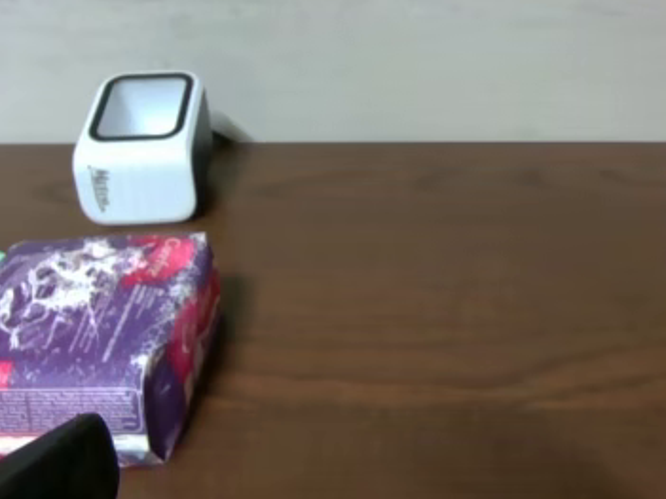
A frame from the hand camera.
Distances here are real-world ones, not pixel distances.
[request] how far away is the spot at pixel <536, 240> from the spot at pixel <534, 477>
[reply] 20.8 centimeters
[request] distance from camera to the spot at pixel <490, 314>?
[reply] 37.3 centimeters
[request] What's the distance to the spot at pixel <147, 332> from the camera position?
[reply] 30.0 centimeters
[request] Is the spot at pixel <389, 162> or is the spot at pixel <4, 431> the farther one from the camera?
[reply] the spot at pixel <389, 162>
